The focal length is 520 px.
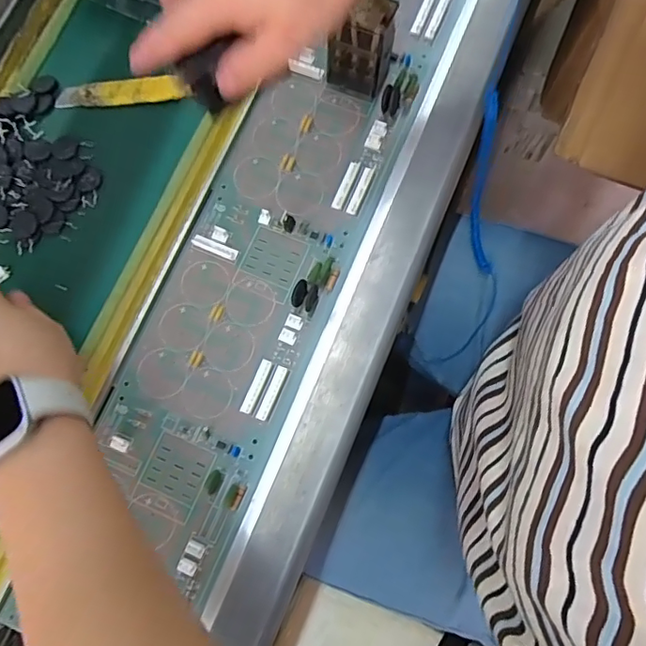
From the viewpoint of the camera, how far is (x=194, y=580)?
34.1 centimetres

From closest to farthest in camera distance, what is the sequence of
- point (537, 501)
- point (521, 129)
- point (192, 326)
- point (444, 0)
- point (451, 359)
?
point (537, 501) < point (192, 326) < point (444, 0) < point (451, 359) < point (521, 129)

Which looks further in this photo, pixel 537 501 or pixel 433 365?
pixel 433 365

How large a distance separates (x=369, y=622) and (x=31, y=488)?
422 millimetres

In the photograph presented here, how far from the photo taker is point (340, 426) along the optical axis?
351 millimetres

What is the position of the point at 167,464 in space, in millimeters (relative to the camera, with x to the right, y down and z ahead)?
(-108, 98, 362)

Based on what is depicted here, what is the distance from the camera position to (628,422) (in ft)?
0.731

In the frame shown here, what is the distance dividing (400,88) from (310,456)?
28.5cm

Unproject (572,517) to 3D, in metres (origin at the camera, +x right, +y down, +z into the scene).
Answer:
(0.107, 0.084, 0.224)

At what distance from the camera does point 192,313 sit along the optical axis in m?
0.383

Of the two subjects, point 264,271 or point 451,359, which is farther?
point 451,359

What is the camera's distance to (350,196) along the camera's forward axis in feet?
1.295

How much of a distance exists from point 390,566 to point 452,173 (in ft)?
1.173

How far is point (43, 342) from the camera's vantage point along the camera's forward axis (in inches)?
11.57

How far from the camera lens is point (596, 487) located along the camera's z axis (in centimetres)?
21.9

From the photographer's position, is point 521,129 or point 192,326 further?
point 521,129

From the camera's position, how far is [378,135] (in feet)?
1.322

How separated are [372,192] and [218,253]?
125 millimetres

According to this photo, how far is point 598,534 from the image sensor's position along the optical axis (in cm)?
21.0

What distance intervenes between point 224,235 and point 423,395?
0.457m

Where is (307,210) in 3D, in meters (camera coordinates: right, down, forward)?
(-0.012, -0.085, 0.396)

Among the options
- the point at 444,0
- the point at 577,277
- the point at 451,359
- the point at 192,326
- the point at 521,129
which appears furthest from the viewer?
the point at 521,129

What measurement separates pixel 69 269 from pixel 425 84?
31.4 centimetres
